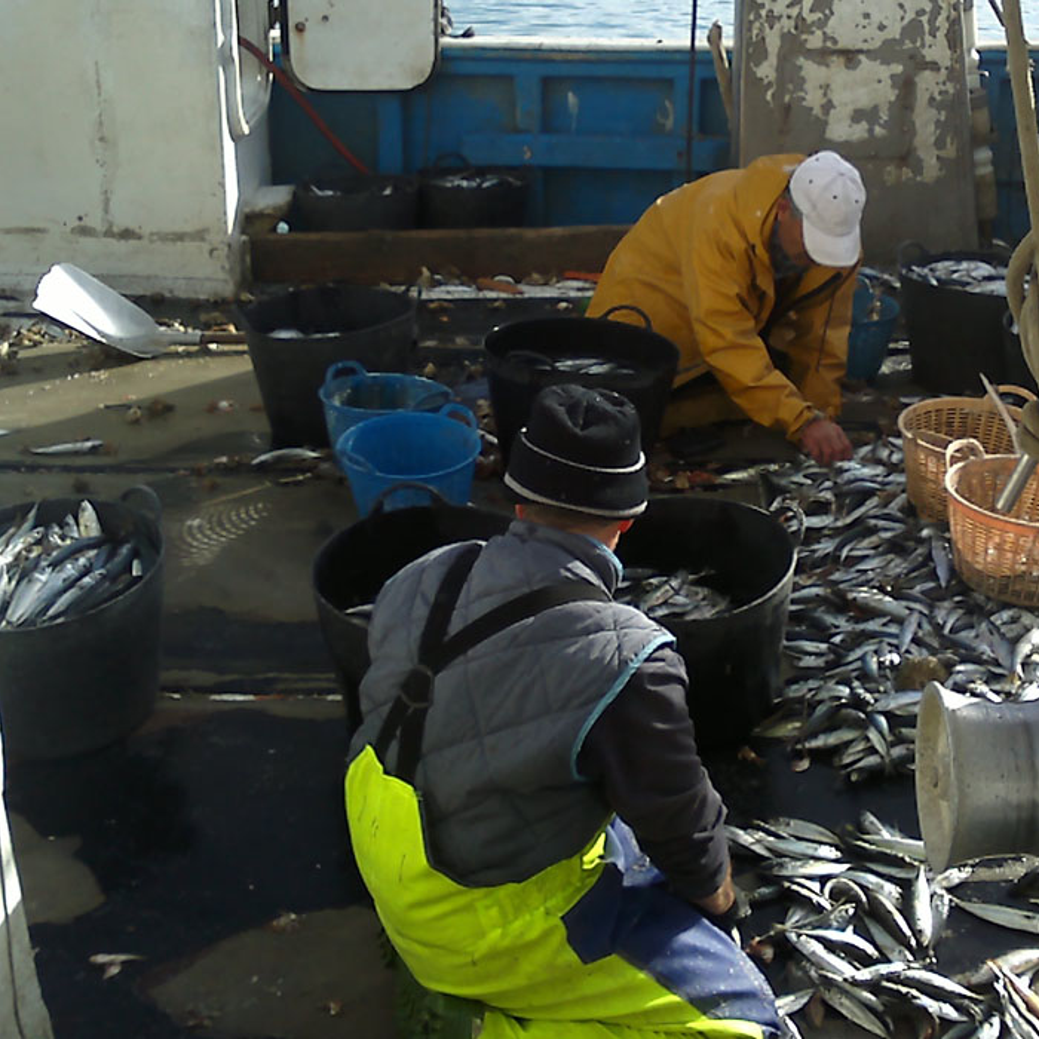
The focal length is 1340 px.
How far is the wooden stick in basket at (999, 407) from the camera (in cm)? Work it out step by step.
Endpoints: (981, 373), (1019, 451)
True span ≈ 31.5 cm
Span in the image = sqrt((1019 - 981)^2 + (451 - 373)^2) = 87 px
Depth = focal length * true span / span in the image = 1340 * 31.5 / 87 = 485.2 cm
